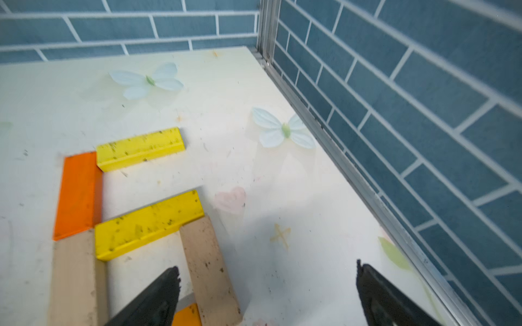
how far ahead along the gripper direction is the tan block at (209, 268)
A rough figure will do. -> 4 centimetres
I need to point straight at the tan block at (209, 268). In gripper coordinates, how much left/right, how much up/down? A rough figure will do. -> 5 centimetres to the left / 6 centimetres down
